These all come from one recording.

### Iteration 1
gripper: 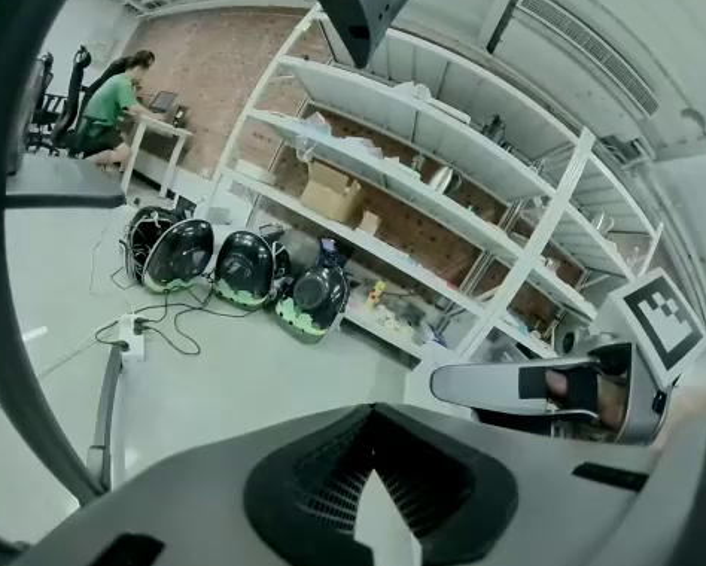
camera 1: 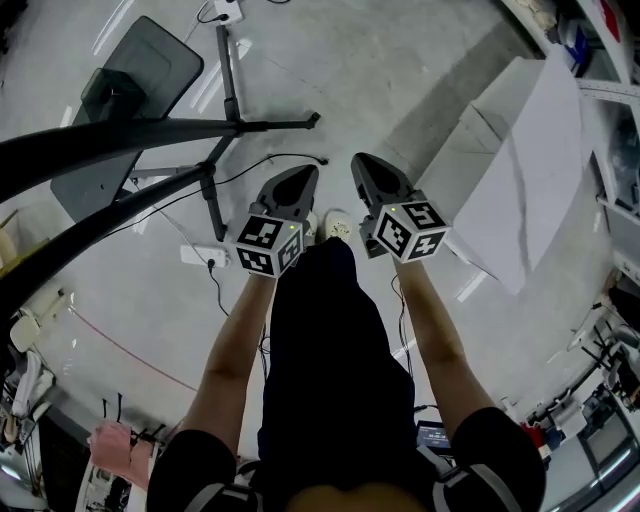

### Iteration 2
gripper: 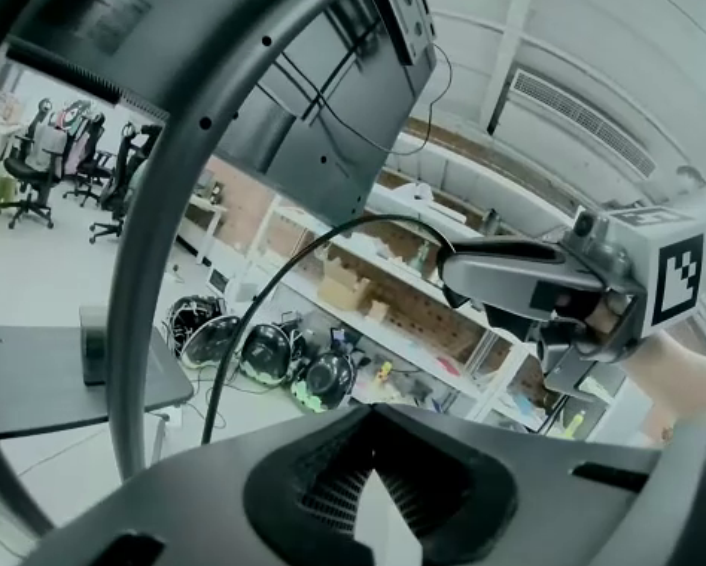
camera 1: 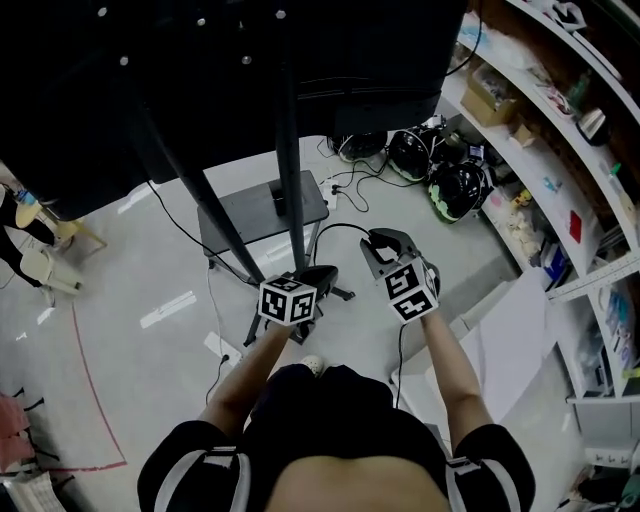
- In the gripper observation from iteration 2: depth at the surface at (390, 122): 0.5 meters
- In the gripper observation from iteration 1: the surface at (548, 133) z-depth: 1.1 meters
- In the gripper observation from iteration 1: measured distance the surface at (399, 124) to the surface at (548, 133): 1.0 meters
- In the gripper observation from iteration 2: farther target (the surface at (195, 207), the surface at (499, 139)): the surface at (195, 207)
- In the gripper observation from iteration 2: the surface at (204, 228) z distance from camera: 2.8 meters
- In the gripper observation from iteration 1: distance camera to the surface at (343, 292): 1.2 meters
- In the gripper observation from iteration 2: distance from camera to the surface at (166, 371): 0.3 meters
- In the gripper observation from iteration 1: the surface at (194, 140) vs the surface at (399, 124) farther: the surface at (194, 140)
